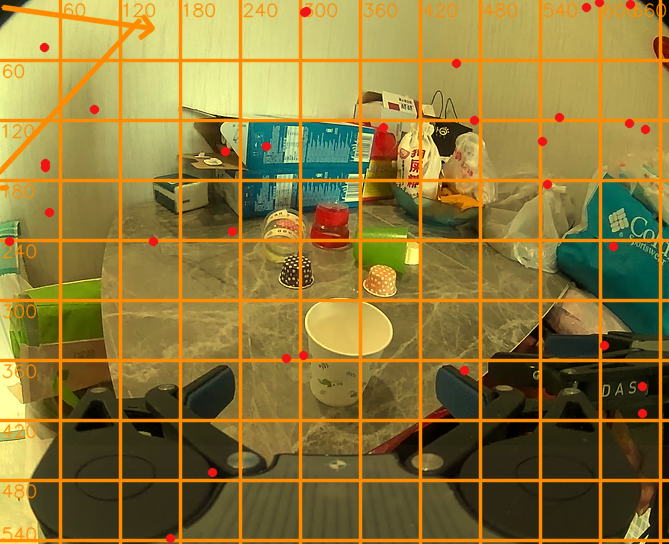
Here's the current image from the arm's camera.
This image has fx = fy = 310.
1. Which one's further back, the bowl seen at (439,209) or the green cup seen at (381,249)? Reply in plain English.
Comparing how far the bowl seen at (439,209) and the green cup seen at (381,249) are from the camera, the farther is the bowl.
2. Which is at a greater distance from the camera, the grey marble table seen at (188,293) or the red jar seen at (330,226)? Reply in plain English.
Of the grey marble table seen at (188,293) and the red jar seen at (330,226), the one sitting further away is the red jar.
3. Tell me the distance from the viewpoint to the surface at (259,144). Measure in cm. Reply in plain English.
The estimated depth of the surface at (259,144) from the camera is 52.6 centimetres.
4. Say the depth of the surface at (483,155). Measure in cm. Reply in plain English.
The depth of the surface at (483,155) is 60.3 centimetres.
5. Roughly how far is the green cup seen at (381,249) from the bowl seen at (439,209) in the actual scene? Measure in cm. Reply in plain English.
The estimated distance from the bowl seen at (439,209) to the green cup seen at (381,249) is 27.8 centimetres.
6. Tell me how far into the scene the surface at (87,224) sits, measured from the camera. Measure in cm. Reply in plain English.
The distance from the camera to the surface at (87,224) is 59.0 centimetres.
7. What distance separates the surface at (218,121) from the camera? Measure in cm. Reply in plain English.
The surface at (218,121) lies at roughly 63.9 centimetres from the camera.
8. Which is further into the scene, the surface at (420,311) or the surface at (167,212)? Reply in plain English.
Of the surface at (420,311) and the surface at (167,212), the one with the larger depth is the surface at (167,212).
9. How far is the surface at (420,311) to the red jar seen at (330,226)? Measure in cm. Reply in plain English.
The surface at (420,311) and the red jar seen at (330,226) sit about 21.0 centimetres from each other.
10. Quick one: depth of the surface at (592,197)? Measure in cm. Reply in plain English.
The image puts the surface at (592,197) at a depth of 53.4 centimetres.
